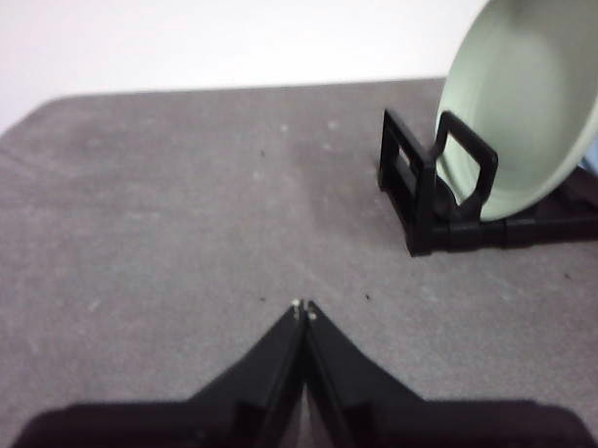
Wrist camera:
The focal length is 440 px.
1. depth from camera for the green plate located at x=527, y=94
(in mm) No need to be exact. Digits only.
348
2. Where along the depth axis is the surface at x=253, y=275, counting from the camera in mm? No need to be exact. Digits only.
324
3. Does the surface at x=466, y=83 or the surface at x=266, y=436 sit farther from the camera?
surface at x=466, y=83
4. In three-dimensional space, how far apart are the surface at x=266, y=436 and the green plate located at x=527, y=94 in mm? No need to be exact. Digits only.
356
5. Taking 670 mm as the threshold, is the surface at x=579, y=235 beyond it from the camera? True or false?
False
6. Tell me if the surface at x=504, y=105 is farther away than the surface at x=50, y=112. True or false?
False
